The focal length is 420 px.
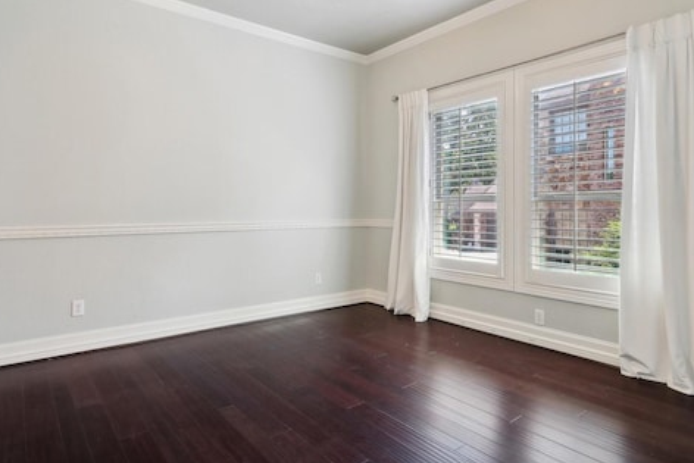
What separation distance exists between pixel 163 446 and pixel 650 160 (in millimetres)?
3306

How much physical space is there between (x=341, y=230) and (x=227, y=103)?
6.20ft

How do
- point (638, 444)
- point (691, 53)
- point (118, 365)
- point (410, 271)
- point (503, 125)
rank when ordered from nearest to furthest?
point (638, 444)
point (691, 53)
point (118, 365)
point (503, 125)
point (410, 271)

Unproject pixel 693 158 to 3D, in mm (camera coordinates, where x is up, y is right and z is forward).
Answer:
(452, 2113, 2564)

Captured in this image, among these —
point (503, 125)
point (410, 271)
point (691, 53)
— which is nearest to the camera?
point (691, 53)

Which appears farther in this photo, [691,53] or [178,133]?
[178,133]

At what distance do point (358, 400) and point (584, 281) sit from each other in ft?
6.39

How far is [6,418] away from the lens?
2.26m

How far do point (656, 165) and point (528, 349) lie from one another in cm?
164

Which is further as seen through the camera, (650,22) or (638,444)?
(650,22)

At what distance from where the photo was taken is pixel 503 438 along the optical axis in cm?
211

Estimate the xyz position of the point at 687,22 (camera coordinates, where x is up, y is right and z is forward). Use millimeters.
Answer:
(1297, 2109, 2572)

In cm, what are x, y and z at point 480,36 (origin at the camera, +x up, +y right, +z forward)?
(179, 122, 378)

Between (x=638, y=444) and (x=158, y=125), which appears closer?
(x=638, y=444)

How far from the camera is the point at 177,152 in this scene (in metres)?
3.66

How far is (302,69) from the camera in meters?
4.47

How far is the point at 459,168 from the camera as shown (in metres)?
4.06

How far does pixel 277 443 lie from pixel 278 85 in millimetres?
3408

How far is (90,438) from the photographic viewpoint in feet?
6.79

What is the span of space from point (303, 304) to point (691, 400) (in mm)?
3236

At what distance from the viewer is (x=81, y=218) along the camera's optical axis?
3227 millimetres

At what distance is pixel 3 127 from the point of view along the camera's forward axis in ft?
9.48

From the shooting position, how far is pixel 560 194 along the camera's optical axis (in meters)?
3.29
